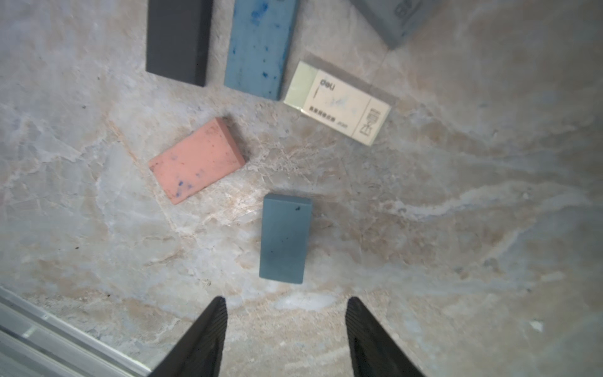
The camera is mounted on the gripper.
| width of the teal eraser in scene | 2.5 centimetres |
| the teal eraser end-to-end length | 4.6 centimetres |
| line length the teal eraser near (283, 238) to the aluminium rail near (49, 329) | 20.7 centimetres |
| distant one of the aluminium rail, the teal eraser | the aluminium rail |
